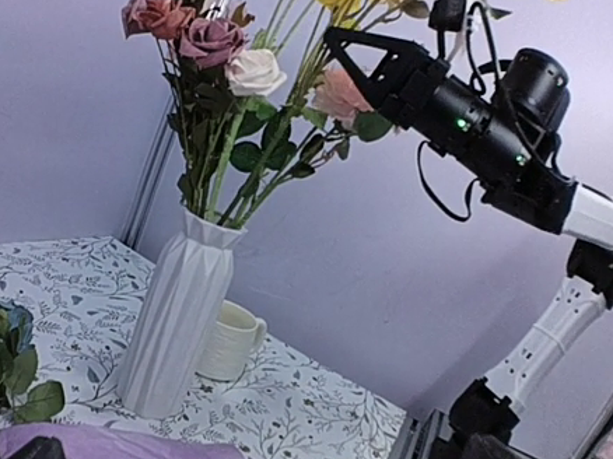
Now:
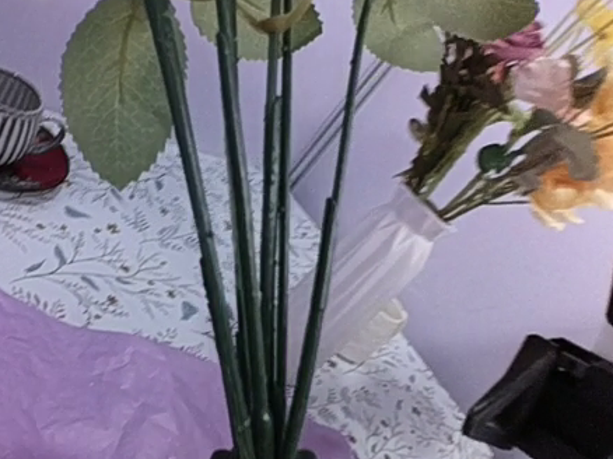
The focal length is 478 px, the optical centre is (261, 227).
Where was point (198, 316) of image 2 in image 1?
hidden
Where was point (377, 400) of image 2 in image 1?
[263, 406]
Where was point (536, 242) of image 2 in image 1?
[368, 209]
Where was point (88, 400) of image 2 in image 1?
out of view
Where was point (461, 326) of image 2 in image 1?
[330, 310]
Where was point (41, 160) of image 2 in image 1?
out of view
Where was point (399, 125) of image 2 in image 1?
hidden
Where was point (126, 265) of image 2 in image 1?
out of view
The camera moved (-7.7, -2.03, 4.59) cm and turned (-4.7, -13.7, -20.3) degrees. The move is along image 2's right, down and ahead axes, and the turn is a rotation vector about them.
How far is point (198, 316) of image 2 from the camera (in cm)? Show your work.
In image 1: hidden, so can't triangulate
Depth ~ 49.4 cm
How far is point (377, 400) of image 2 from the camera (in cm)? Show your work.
In image 1: (263, 406)
Lens distortion: too large to triangulate
Depth ~ 58.3 cm
